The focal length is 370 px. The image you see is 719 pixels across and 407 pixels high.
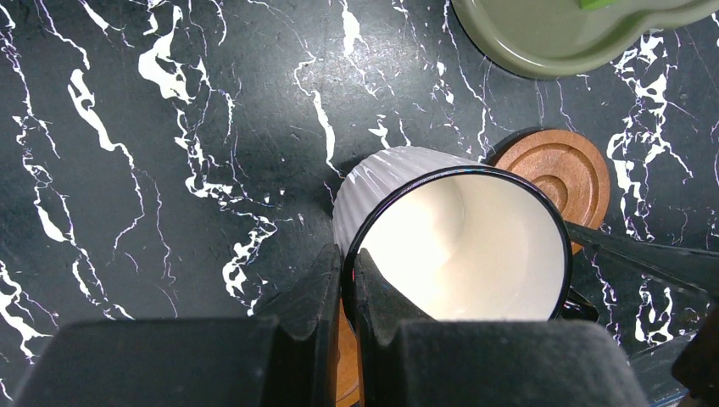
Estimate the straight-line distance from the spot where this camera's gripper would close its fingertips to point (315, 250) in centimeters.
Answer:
13.2

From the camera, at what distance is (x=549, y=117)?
0.281m

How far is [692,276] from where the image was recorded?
131mm

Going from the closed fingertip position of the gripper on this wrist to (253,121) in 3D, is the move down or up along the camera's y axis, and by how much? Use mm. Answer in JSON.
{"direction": "up", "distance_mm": 76}

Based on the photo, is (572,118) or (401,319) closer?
(401,319)

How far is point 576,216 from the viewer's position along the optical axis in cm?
29.5

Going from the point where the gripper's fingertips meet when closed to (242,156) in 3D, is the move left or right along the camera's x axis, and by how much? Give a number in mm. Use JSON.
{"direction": "left", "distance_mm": 74}

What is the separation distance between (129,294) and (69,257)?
0.152ft

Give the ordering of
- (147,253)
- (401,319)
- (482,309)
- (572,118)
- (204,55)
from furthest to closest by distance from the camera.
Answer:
(572,118)
(147,253)
(204,55)
(482,309)
(401,319)

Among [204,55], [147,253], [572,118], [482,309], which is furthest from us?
[572,118]

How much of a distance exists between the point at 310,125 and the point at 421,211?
0.114m

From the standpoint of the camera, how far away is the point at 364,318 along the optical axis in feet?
0.256

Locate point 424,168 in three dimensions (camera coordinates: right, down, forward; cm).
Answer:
(2.7, -1.5, 14.1)

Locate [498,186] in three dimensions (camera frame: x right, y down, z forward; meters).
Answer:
(0.058, -0.008, 0.147)

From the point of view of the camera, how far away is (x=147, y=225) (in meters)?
0.255

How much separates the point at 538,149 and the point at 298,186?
183 mm

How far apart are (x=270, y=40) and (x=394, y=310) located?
21.6 cm

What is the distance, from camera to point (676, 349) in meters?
0.355

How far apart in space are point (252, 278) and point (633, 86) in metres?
0.333

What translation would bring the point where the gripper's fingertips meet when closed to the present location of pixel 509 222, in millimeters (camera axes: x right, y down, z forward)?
(70, -11, 8)

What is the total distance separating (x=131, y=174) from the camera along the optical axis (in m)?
0.246

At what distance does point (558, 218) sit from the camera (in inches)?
5.26

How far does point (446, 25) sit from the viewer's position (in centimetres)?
25.5

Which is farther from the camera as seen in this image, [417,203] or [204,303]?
[204,303]

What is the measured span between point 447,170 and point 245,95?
17.1 cm

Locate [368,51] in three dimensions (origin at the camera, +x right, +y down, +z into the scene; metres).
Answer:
(0.011, -0.107, 0.251)

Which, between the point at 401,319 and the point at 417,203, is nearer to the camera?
the point at 401,319
